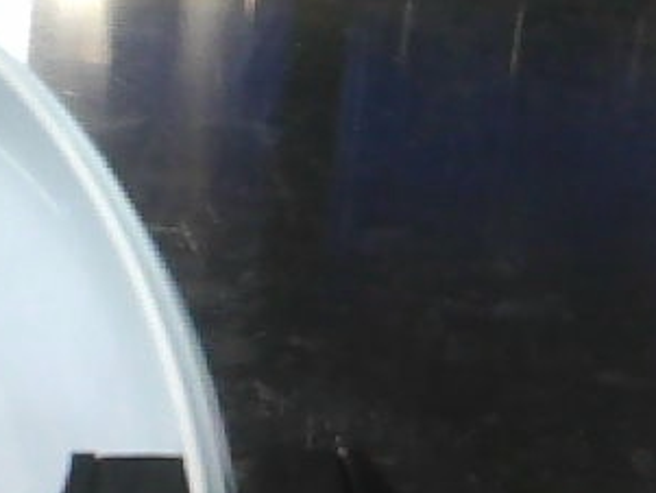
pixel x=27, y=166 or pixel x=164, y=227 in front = pixel x=27, y=166
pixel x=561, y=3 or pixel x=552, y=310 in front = pixel x=552, y=310
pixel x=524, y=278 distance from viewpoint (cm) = 34.3
